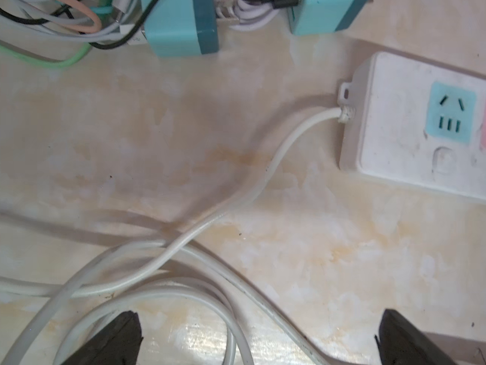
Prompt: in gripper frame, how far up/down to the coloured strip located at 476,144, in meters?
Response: Shift 0.033m up.

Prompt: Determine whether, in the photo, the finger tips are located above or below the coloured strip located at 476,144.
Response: The finger tips appear below the coloured strip located at 476,144 in the photo.

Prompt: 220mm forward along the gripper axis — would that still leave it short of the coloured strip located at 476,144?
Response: no

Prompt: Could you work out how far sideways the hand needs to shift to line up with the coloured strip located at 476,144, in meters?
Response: Best guess: 0.152m to the right.

